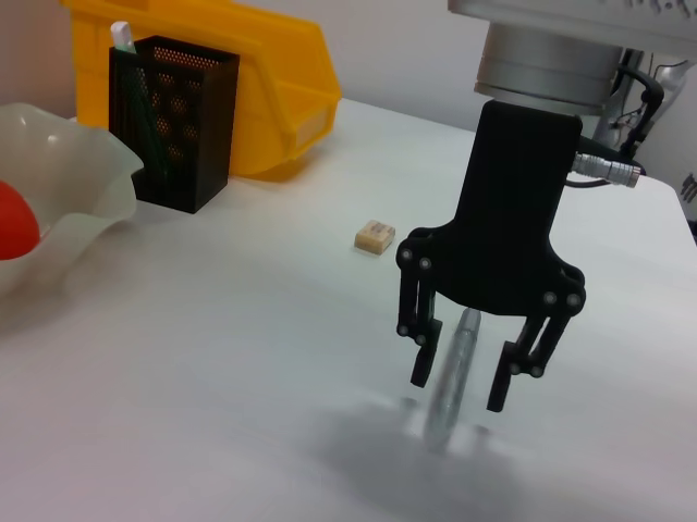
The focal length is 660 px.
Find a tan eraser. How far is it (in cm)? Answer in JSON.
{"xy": [375, 234], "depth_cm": 50.0}
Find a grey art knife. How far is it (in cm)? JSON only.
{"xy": [453, 370], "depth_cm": 37.7}
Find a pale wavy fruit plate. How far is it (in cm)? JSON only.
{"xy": [99, 173], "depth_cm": 44.8}
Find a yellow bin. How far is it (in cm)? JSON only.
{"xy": [260, 88], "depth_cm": 52.6}
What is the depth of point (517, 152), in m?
0.252
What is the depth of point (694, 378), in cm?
42.9
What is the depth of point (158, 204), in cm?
50.9
